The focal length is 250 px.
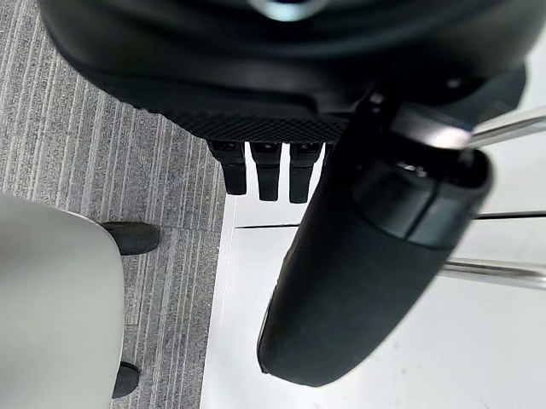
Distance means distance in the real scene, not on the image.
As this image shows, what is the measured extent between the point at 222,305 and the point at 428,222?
557mm

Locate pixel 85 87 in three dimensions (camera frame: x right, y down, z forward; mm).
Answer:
(-409, -265, 518)

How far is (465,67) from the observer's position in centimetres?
4.2

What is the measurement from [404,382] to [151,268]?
0.548 metres

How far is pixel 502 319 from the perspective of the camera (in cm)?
12.0

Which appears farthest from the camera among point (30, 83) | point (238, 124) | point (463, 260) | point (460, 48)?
point (30, 83)

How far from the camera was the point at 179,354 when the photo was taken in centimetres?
58.6

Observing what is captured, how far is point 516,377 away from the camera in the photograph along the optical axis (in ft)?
0.368

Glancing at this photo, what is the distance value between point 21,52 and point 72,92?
0.362 ft

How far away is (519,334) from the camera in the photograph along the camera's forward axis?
0.114 meters

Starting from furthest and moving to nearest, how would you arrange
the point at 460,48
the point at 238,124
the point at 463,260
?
the point at 463,260 > the point at 238,124 > the point at 460,48

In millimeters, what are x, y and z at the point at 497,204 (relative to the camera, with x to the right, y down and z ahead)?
(106, -6, 126)

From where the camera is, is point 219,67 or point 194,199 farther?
point 194,199

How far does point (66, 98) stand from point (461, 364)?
721 millimetres

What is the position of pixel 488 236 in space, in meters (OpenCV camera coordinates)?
(0.102, 0.010, 0.128)

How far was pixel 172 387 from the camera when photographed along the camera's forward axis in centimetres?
57.7

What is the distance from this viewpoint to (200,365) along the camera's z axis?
0.606m

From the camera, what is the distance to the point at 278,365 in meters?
0.072

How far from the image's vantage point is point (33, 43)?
480 mm

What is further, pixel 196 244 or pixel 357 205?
pixel 196 244

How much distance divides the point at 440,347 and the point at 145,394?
647mm

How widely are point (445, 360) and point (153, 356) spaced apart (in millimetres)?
611

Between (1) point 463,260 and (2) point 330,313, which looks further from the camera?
(1) point 463,260
